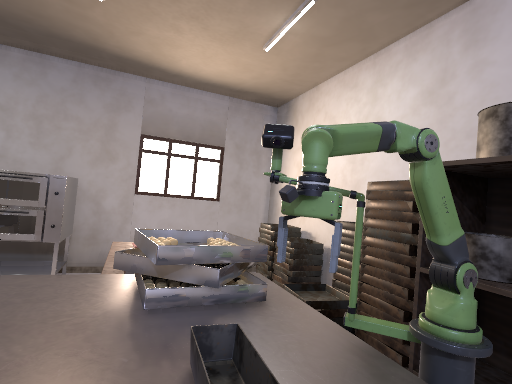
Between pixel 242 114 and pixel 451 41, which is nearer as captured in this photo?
pixel 451 41

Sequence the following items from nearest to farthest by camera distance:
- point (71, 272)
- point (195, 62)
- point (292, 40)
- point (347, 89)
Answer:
point (292, 40), point (347, 89), point (195, 62), point (71, 272)

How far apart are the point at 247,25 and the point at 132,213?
9.828 feet

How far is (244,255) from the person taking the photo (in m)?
1.12

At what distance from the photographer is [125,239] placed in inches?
170.98

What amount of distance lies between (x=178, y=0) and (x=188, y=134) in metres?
2.25

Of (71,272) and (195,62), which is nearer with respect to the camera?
(195,62)

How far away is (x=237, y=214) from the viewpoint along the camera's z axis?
500.5cm

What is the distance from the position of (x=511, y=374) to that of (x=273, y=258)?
100.69 inches

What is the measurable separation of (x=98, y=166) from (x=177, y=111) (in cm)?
140.5

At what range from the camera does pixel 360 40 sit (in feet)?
9.71

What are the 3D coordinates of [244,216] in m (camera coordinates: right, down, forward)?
(-0.195, 0.416, 5.054)

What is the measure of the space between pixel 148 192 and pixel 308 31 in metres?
3.08

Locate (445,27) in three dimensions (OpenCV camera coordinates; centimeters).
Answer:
(155.9, -135.4, 244.8)

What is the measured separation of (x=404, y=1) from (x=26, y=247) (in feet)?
16.33

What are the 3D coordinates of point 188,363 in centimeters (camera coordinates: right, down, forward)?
(-14.7, 37.3, 64.8)

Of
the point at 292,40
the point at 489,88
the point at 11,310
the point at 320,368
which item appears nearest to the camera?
the point at 320,368

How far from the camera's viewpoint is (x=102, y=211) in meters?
4.22

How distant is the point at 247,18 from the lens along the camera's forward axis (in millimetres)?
2771

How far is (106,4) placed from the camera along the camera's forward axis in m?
2.75

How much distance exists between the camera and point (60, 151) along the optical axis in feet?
13.20

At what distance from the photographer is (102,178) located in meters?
4.22
